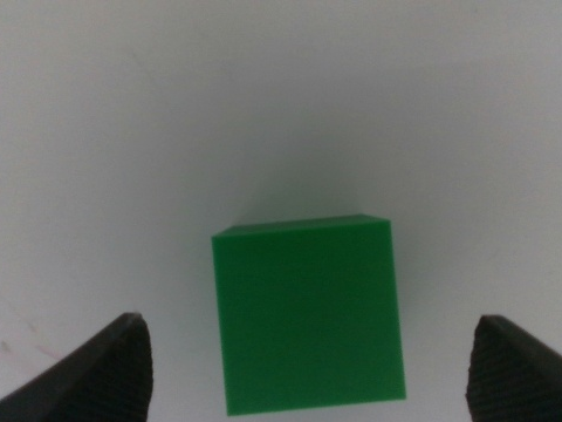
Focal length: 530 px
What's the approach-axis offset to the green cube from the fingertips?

0.024 metres

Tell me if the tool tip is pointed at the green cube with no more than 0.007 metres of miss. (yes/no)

No

